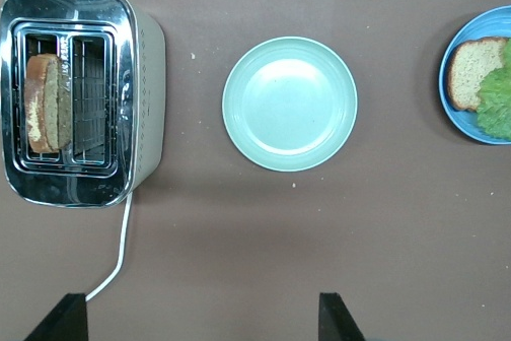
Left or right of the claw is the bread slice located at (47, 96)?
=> left
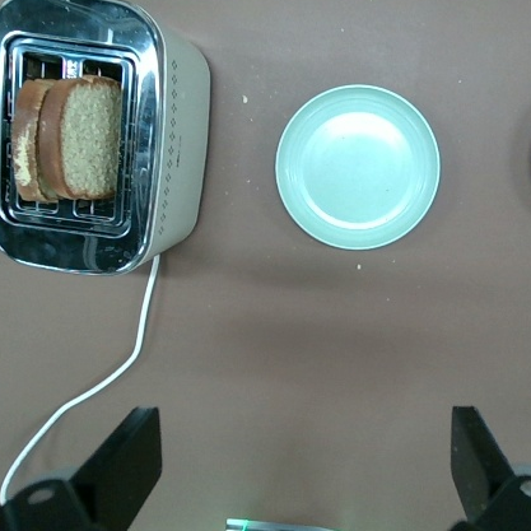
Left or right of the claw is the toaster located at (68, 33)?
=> left
